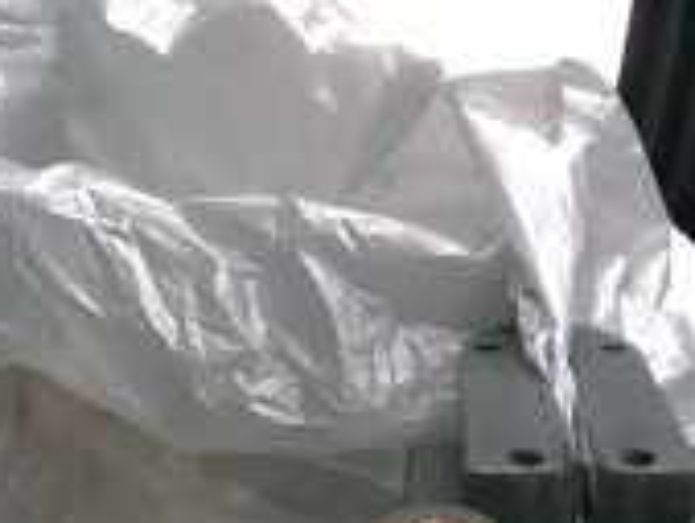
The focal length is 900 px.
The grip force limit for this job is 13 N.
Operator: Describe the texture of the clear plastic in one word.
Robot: Wrinkled
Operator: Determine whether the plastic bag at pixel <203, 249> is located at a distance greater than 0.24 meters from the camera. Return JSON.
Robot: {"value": false}
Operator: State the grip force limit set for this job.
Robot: The grip force limit is 13 N.
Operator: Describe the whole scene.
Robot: Shiny, translucent plastic fills much of the view, and a fold of it is held between two dark grey gripper jaws at the lower right. The background is very bright at the top, with a dark shape at the upper right corner and a brownish area at the lower left.
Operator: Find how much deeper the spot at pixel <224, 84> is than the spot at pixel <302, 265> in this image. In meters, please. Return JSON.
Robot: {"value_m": 0.020}
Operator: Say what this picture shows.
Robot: A dark grey gripper is pinching part of a crumpled, see-through plastic sheet or bag.
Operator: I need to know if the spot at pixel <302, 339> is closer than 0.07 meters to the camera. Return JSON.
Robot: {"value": false}
